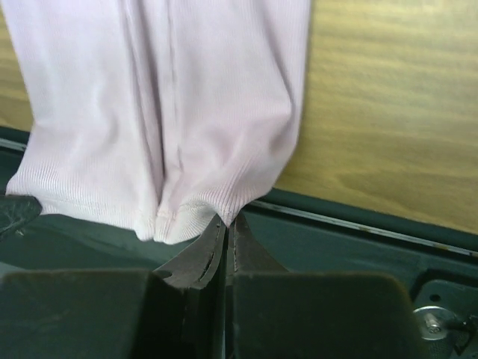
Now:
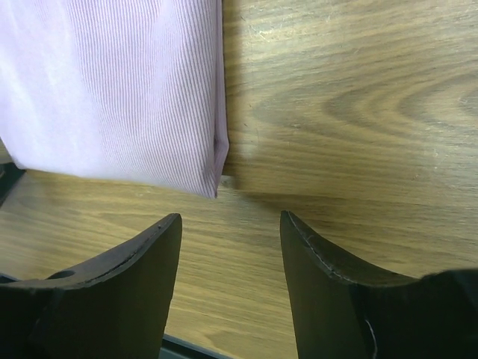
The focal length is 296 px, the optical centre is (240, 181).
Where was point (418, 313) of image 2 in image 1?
on the gripper
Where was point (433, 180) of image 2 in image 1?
out of view
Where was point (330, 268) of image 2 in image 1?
on the gripper
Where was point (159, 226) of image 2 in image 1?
on the gripper
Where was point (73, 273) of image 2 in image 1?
on the gripper
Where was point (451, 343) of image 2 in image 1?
on the gripper
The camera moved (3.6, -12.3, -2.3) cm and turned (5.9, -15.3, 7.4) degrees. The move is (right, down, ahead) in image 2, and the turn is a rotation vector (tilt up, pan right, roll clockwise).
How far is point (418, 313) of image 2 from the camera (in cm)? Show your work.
Match in image 1: it moves with the camera, so can't triangulate
Depth ≈ 4.0 cm
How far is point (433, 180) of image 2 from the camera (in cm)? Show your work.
Match in image 1: out of view, so can't triangulate
Depth ≈ 12.3 cm
